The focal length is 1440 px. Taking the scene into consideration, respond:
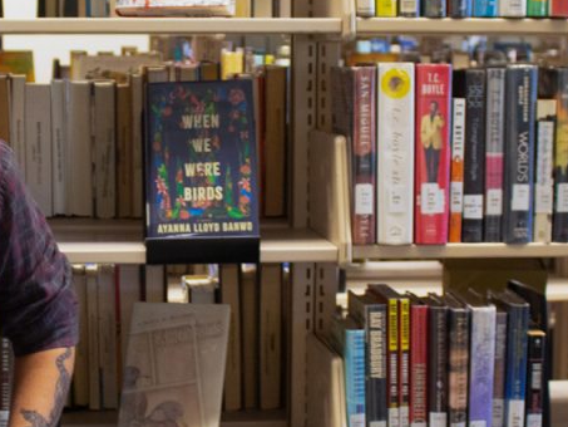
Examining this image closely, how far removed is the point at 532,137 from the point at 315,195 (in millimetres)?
407

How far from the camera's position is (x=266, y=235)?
8.78 ft

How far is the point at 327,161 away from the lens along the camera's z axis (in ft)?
8.46

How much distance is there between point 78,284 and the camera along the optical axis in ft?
9.07

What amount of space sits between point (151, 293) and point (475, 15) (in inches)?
31.7

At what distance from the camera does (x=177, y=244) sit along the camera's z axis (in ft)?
8.00

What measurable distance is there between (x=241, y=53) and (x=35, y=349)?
268 centimetres

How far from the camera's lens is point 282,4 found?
8.80 feet

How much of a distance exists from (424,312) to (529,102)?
16.2 inches

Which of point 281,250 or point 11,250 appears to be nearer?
point 11,250

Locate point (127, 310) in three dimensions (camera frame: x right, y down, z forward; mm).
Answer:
(-305, 189, 2786)

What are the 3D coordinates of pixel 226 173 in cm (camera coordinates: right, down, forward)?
(-10, -7, 254)

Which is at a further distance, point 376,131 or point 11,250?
point 376,131

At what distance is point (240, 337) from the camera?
2.82m

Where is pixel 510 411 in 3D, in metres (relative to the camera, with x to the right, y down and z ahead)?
(0.40, 0.35, 2.58)

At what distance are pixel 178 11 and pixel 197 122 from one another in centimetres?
20

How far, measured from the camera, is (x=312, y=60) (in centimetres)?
275

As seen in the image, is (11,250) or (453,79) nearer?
(11,250)

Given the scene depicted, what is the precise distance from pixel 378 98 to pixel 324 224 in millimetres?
251

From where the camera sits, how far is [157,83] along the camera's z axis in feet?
8.40

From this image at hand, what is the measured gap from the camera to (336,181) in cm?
250
